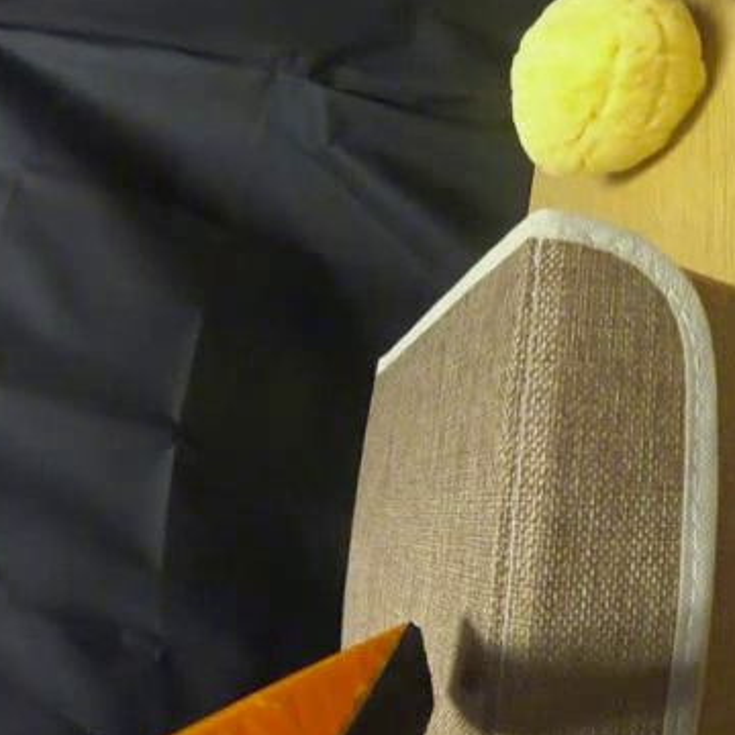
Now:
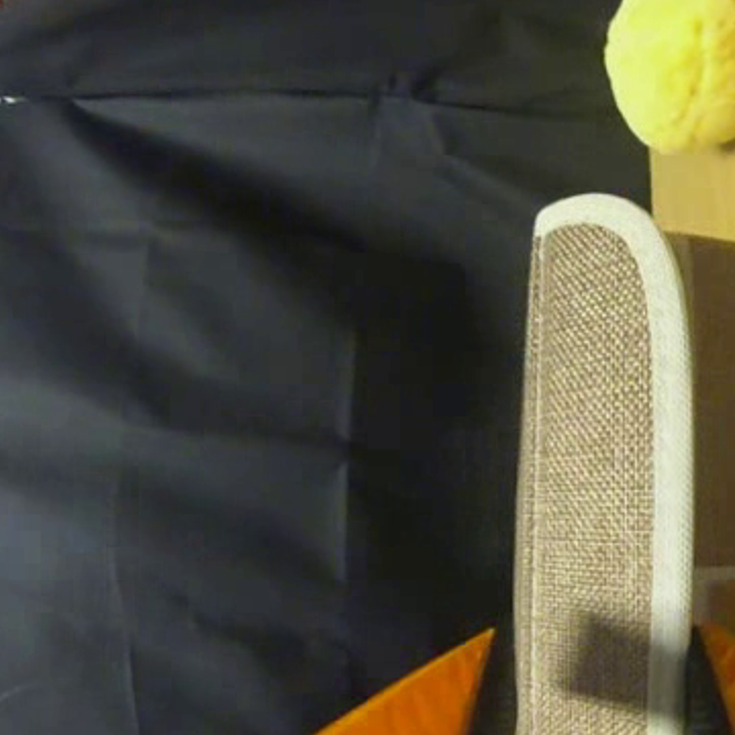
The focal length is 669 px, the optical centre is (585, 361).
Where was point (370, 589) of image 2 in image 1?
[186, 582]
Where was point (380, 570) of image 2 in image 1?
[194, 563]
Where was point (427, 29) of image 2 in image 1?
[342, 9]
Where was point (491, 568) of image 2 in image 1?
[305, 572]
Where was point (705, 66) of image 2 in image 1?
[611, 90]
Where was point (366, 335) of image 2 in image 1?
[211, 316]
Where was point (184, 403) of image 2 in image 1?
[22, 363]
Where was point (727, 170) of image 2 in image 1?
[610, 201]
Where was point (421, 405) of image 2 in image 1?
[255, 396]
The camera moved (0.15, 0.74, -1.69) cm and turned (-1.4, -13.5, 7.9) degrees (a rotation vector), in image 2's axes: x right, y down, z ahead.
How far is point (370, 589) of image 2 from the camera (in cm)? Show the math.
Same point in image 1: (186, 582)
Lens distortion: too large to triangulate
Estimated depth ≈ 83.5 cm
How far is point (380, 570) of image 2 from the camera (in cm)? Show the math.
Same point in image 1: (194, 563)
Lens distortion: too large to triangulate
Estimated depth ≈ 84.3 cm
